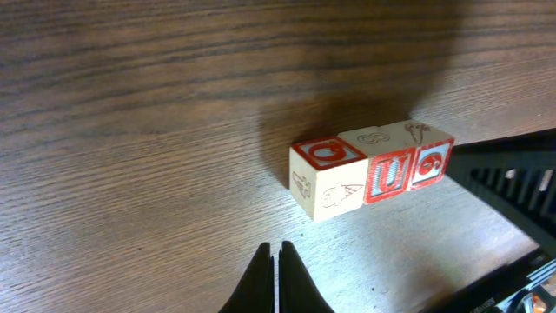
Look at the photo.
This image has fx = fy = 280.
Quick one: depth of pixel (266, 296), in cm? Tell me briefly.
In this image, the depth of pixel (266, 296) is roughly 6.6 cm.
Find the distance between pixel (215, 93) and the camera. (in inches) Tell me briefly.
Along the camera's viewing axis, pixel (215, 93) is 4.9 in out.
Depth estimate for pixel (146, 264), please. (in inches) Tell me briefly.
Pixel (146, 264) appears at a camera distance of 5.7 in.
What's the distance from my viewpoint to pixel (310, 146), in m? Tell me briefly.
From where the picture was taken, pixel (310, 146) is about 0.148 m away.
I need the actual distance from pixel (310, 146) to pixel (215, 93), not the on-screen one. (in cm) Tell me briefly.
The distance separating pixel (310, 146) and pixel (215, 93) is roughly 5.6 cm.
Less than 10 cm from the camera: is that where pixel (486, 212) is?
nope
